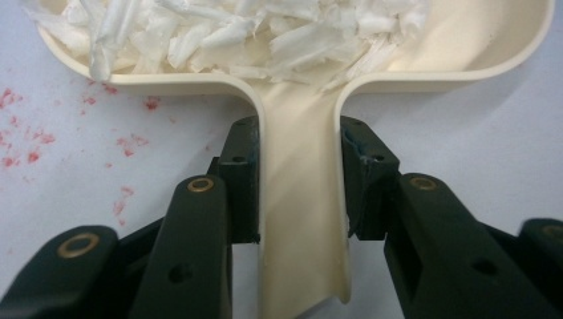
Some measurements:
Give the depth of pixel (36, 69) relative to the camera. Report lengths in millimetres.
118
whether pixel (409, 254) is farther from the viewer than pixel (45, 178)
no
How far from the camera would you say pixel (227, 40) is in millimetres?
95
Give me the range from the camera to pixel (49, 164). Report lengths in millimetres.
115
